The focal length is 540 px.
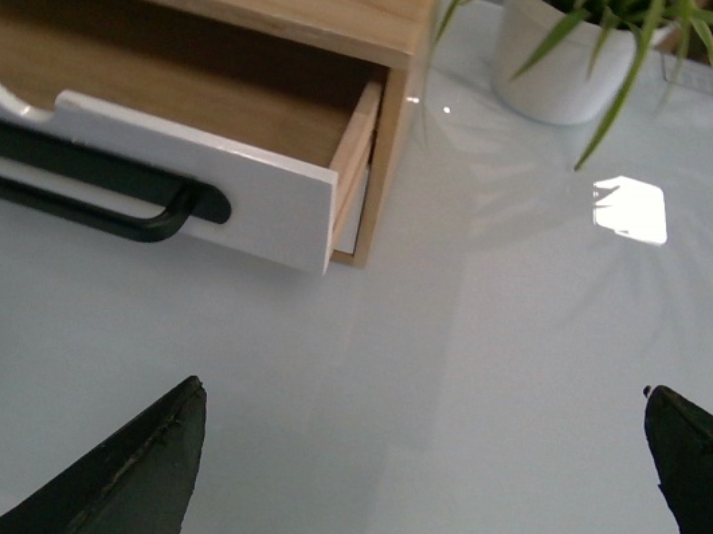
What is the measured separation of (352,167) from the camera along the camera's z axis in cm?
30.0

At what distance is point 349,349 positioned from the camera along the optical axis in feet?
1.39

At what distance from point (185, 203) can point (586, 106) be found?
0.48 metres

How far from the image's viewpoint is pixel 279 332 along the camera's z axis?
0.42 metres

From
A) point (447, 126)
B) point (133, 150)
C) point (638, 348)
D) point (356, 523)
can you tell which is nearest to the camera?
point (133, 150)

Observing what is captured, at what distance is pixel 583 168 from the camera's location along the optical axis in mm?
584

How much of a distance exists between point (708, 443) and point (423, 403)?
33.5 cm

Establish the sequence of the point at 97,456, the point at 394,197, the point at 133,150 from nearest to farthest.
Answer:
the point at 97,456
the point at 133,150
the point at 394,197

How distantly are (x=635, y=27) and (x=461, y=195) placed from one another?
21.6cm

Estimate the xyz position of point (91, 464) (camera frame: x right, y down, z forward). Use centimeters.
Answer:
(-3.7, 2.8, 7.5)

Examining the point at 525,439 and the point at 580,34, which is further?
the point at 580,34

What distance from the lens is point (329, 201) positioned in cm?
25.7

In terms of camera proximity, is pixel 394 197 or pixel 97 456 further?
pixel 394 197

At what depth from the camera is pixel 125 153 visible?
0.900 ft

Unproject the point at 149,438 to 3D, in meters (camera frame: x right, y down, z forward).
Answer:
(-0.031, 0.026, 0.081)

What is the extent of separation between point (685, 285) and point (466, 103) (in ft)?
1.01

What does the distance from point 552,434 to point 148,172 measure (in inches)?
13.23

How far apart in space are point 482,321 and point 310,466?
18.7 cm

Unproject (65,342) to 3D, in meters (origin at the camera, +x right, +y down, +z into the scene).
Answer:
(-0.214, 0.056, 0.400)

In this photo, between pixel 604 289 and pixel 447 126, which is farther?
pixel 447 126

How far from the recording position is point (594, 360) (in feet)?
1.46

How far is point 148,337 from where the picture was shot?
1.342 ft

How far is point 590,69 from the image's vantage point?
19.67 inches
